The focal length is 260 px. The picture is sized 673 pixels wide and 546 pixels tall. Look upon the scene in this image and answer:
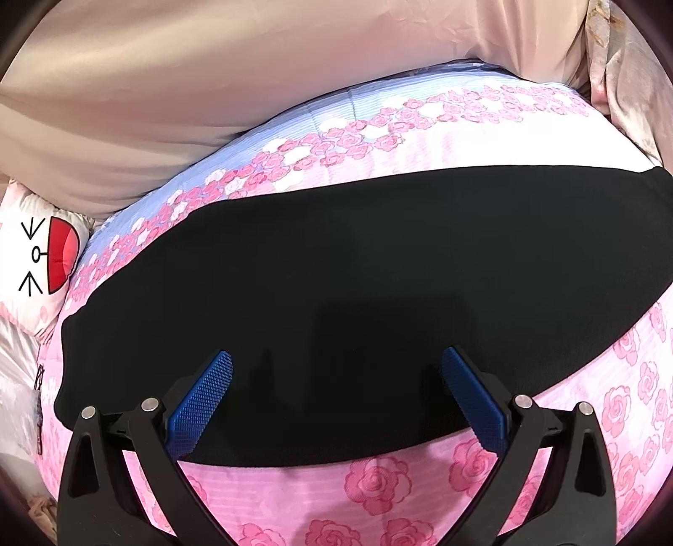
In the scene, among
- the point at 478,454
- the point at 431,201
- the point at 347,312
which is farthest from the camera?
the point at 431,201

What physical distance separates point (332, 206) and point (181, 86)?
0.289m

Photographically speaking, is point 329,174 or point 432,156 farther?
point 329,174

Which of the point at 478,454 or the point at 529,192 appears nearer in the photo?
the point at 478,454

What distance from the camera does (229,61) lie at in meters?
0.227

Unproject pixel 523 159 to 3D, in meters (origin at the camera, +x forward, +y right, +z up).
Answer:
(0.197, 0.195, 0.118)

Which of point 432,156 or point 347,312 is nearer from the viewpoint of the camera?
point 347,312

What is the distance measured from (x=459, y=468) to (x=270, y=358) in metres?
0.132

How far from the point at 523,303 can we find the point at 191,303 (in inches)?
9.68

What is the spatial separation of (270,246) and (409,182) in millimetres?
124

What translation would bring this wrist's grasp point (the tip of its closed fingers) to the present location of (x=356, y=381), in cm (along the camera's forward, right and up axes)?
(0.5, 1.2, -2.5)

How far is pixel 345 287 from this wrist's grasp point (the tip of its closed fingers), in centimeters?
4.4

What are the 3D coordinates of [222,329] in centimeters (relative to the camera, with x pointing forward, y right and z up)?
(17.5, -8.2, -4.1)

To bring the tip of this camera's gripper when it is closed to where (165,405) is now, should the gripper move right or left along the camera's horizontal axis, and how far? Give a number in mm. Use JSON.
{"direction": "left", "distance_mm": 57}

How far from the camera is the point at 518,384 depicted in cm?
10.5

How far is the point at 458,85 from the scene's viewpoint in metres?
0.303

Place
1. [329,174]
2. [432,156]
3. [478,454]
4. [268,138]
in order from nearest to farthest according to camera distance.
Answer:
[478,454]
[432,156]
[329,174]
[268,138]

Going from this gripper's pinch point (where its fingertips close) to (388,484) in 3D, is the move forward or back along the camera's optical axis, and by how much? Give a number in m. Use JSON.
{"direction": "back", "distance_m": 0.028}

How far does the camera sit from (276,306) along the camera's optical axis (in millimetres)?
172

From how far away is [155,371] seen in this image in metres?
0.174

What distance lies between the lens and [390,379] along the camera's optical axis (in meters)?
0.131

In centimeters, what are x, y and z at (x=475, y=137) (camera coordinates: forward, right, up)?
(23.3, 15.8, 15.4)

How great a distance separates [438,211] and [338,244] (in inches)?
3.09

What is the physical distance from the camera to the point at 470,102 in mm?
275

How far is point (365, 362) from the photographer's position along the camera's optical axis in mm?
139

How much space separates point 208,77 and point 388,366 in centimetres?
38.3

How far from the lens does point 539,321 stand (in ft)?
0.386
